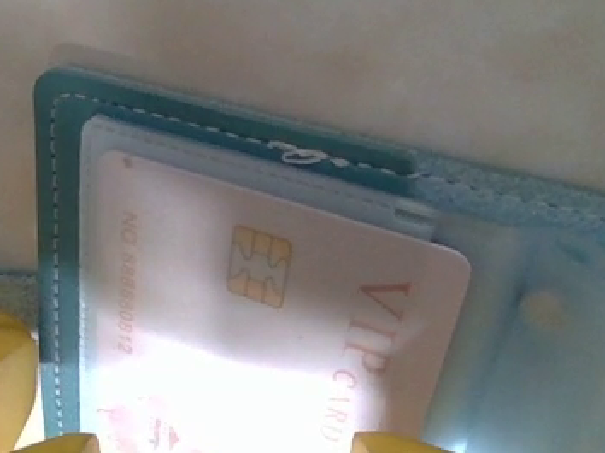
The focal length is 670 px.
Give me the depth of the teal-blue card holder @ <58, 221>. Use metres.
Maybe 0.109 metres.
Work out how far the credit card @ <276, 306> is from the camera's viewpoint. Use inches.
I'd say 4.0 inches.
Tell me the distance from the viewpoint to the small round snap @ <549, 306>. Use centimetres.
Around 9.0 centimetres.
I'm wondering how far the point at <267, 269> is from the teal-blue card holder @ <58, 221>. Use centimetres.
approx 3.8 centimetres
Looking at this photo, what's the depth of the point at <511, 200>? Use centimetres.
Roughly 8.6 centimetres.
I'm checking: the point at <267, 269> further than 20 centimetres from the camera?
no
